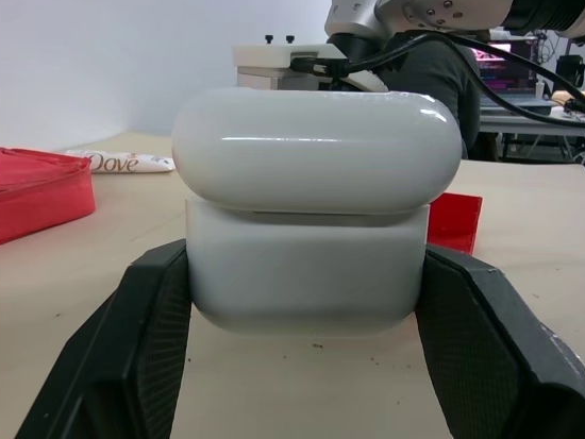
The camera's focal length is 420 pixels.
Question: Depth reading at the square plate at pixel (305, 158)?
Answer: square plate not found

